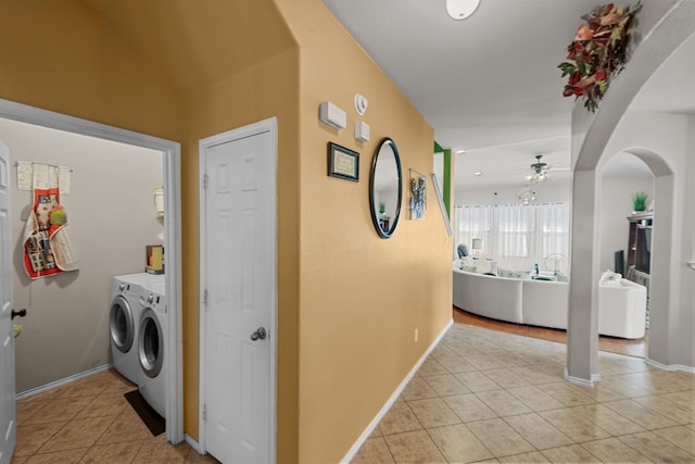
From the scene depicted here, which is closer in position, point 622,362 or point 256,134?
point 256,134

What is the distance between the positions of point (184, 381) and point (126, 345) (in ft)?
3.45

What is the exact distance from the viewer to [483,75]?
2178mm

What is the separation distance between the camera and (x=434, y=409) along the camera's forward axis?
2.28 metres

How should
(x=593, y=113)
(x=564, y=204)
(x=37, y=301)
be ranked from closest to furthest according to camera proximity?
(x=593, y=113), (x=37, y=301), (x=564, y=204)

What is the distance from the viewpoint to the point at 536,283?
4172 millimetres

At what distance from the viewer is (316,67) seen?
145 centimetres

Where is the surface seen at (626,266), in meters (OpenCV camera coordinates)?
(5.80, 0.72, 6.18)

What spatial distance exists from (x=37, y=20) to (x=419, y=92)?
2294 millimetres

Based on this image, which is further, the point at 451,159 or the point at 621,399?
the point at 451,159

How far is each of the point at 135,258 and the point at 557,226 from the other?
28.5ft

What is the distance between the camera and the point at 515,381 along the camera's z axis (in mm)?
2699

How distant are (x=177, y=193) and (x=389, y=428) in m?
2.10

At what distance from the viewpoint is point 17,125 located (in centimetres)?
239

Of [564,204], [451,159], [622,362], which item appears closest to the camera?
[622,362]

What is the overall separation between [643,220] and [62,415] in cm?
793

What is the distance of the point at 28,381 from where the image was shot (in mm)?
2412

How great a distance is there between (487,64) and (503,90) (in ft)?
1.59

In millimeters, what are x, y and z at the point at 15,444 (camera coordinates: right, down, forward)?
(-2081, 1335, 1862)

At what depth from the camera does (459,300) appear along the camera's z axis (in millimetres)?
5090

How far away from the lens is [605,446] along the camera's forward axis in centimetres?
190

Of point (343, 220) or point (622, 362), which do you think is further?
point (622, 362)

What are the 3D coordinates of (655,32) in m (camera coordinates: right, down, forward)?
(1.31, -0.85, 1.26)
